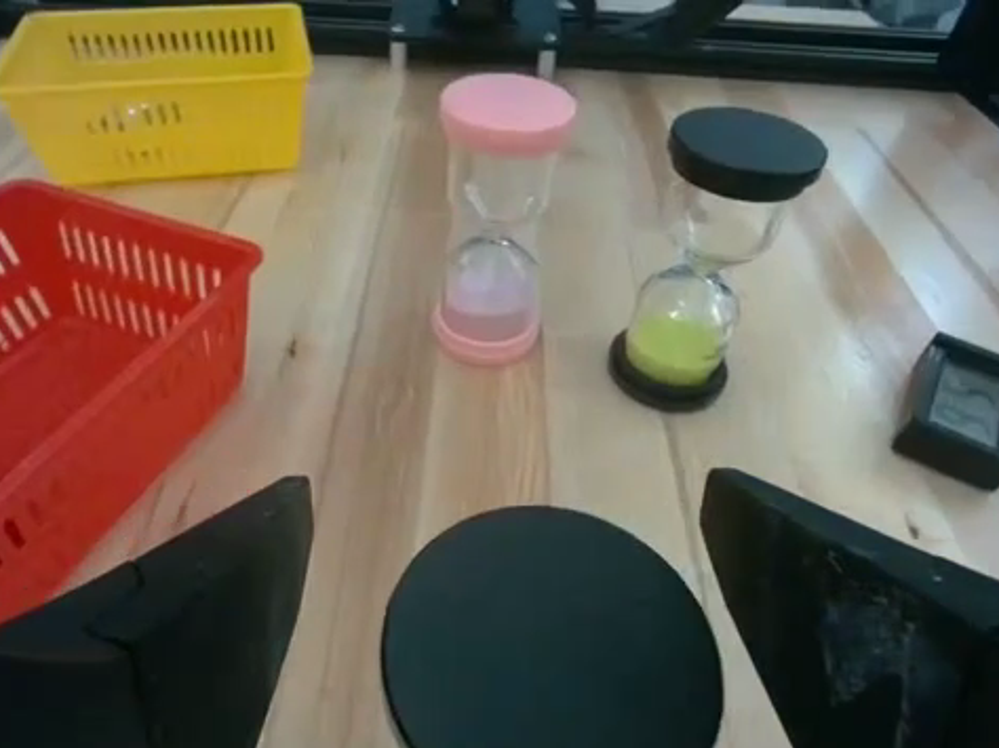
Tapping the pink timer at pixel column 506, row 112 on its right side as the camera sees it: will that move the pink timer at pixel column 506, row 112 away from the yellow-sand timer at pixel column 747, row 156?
Yes.

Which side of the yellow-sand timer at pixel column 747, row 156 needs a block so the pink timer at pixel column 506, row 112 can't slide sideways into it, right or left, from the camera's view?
Left.

